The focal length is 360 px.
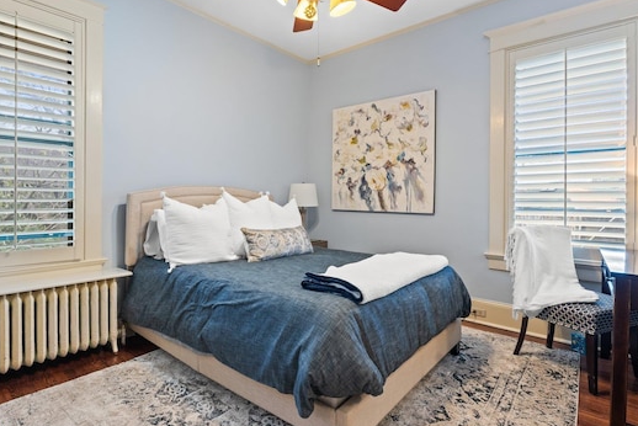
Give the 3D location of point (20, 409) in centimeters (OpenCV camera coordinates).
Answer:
(-159, 104, 175)

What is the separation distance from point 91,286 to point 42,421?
894 millimetres

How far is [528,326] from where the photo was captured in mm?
3129

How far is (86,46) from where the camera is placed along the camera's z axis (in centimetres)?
257

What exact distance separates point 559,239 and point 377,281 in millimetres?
1567

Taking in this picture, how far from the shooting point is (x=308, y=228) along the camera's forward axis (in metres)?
4.61

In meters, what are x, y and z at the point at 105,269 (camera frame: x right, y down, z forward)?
(-1.65, 0.43, 2.64)

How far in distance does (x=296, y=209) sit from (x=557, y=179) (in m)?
2.20

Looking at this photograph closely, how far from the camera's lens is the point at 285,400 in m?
1.60

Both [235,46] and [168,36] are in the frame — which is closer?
[168,36]

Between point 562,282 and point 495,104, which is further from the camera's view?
point 495,104

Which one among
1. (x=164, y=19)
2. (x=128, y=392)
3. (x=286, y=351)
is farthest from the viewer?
(x=164, y=19)

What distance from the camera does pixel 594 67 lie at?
2924 millimetres

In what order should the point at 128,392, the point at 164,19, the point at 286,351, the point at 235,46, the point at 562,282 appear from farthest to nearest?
the point at 235,46 → the point at 164,19 → the point at 562,282 → the point at 128,392 → the point at 286,351

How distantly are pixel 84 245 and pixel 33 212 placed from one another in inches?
15.9

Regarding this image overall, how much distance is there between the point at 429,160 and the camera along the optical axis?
3.65m

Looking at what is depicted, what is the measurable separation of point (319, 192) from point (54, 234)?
9.44 ft

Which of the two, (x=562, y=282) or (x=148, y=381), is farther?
(x=562, y=282)

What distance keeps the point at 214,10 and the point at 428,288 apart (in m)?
3.05

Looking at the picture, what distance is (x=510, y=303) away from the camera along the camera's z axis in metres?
3.24

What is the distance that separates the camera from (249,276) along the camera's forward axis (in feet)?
7.06

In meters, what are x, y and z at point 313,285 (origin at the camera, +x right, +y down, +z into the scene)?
(-0.03, 0.37, 1.83)

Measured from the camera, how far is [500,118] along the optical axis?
10.7ft
